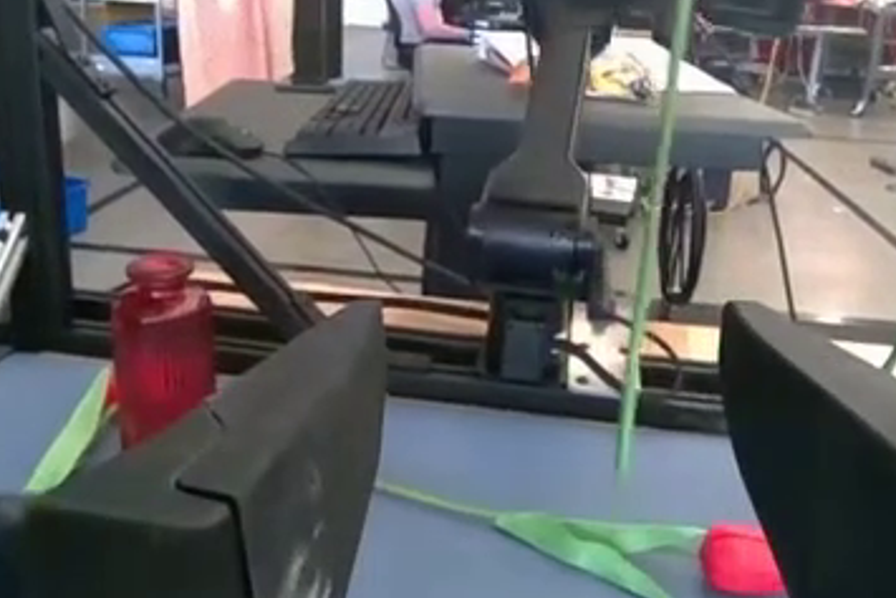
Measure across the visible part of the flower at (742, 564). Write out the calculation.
Actual span ≈ 3.3 cm
Edges: (742, 526), (742, 594)
Span in the image = 594 - 526 = 68 px
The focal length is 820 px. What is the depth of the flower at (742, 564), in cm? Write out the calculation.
Depth = focal length · actual span / span in the image = 820 · 3.3 / 68 = 39.8 cm
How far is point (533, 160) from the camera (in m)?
0.55
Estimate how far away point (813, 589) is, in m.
0.08
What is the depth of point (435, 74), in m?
1.14
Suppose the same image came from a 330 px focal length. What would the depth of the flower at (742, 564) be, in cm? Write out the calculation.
Depth = focal length · actual span / span in the image = 330 · 3.3 / 68 = 16.0 cm
